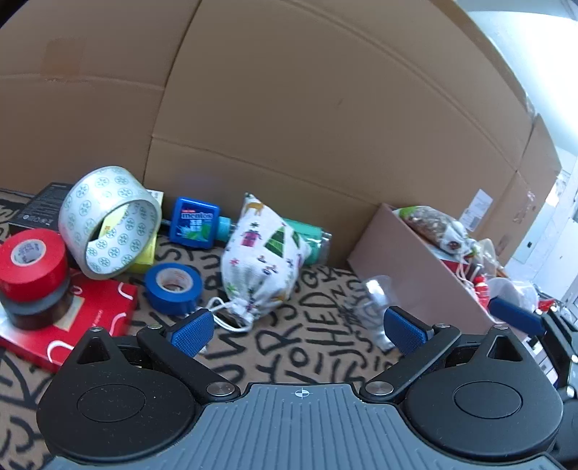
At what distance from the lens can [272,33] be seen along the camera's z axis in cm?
24.3

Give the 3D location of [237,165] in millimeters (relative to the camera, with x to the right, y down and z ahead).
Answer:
(-80, -104, 331)

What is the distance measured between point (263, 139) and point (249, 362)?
25.7 cm

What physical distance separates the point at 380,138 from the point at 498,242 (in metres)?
0.529

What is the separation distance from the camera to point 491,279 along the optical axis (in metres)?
0.337

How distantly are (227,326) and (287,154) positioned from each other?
0.224 metres

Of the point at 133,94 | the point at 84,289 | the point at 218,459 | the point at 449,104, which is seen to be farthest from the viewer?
the point at 449,104

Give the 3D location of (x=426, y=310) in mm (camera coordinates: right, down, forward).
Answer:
(155, 78, 297)

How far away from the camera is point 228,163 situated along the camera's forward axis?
32.7 centimetres

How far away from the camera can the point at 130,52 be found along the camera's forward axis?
0.685ft

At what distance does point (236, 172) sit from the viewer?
0.336 meters

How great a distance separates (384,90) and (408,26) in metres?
0.111

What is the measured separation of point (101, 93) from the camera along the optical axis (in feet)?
0.733

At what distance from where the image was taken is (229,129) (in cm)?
30.3

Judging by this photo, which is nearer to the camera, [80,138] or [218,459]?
[218,459]

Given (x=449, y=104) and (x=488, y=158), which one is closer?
(x=449, y=104)

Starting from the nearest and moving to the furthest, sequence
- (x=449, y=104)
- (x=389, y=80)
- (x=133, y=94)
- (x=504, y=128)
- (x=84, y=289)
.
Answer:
1. (x=84, y=289)
2. (x=133, y=94)
3. (x=389, y=80)
4. (x=449, y=104)
5. (x=504, y=128)

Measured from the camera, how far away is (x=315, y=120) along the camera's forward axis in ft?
1.052

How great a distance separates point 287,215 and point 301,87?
18.1 cm

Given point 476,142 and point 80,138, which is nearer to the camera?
point 80,138

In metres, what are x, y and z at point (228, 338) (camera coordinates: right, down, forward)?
(-0.066, 0.086, 0.236)

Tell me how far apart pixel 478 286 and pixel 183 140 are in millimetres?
442

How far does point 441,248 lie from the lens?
0.358 metres
